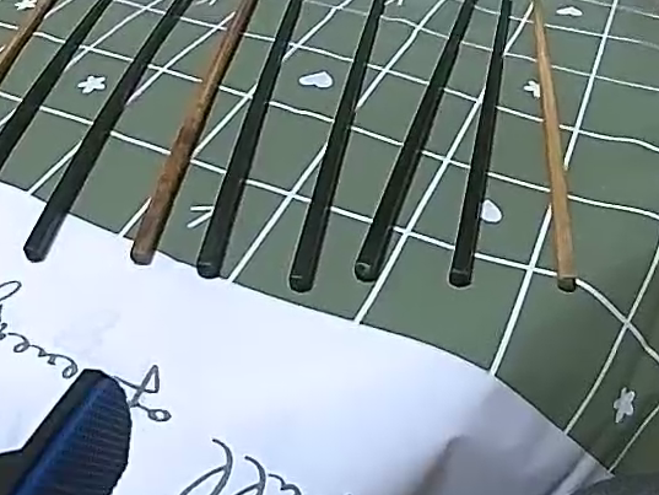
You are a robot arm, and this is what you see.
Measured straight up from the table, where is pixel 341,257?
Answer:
Its height is 0.0 centimetres.
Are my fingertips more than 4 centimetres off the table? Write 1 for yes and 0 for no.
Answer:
1
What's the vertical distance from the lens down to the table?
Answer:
The camera is at 19.8 centimetres.
